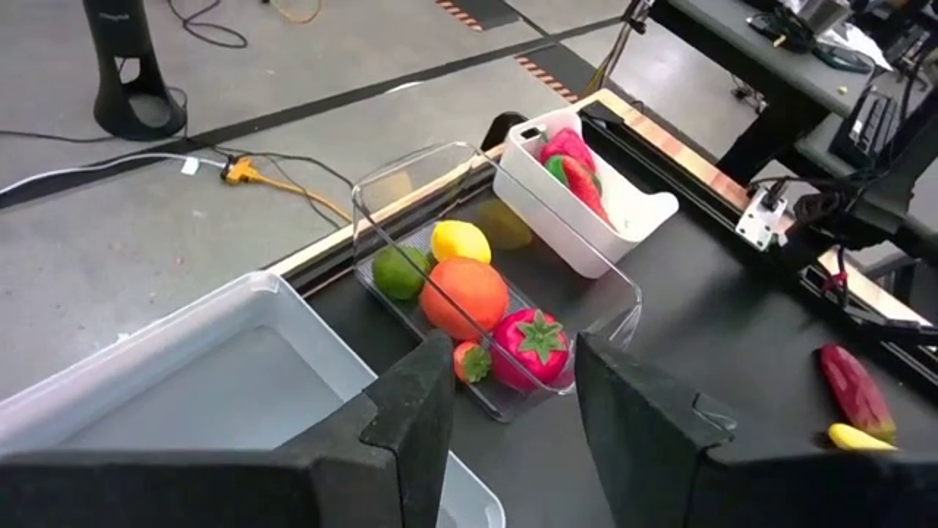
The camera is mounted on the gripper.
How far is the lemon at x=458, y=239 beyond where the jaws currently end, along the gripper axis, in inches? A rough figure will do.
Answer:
14 inches
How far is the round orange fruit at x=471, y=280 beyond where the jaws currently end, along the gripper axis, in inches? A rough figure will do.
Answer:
11 inches
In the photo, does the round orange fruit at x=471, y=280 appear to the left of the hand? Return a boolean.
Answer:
true
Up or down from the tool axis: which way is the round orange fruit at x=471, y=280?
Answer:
down
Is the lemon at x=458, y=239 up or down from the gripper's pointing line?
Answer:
down
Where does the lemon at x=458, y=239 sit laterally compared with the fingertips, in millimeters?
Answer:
left 26 millimeters
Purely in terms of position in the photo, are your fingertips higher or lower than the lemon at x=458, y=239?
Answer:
lower
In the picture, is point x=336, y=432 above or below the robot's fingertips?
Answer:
below
